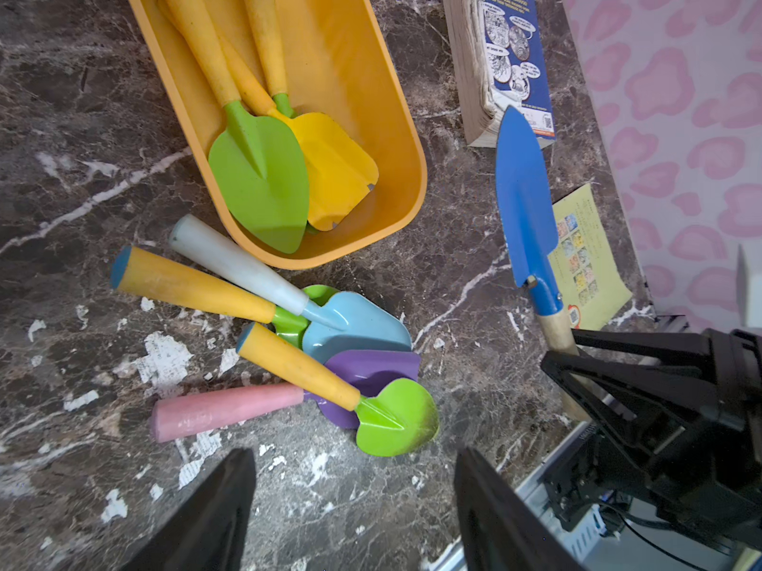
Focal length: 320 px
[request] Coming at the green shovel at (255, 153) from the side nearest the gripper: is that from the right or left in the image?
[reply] right
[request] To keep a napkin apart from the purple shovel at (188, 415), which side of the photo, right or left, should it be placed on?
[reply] right
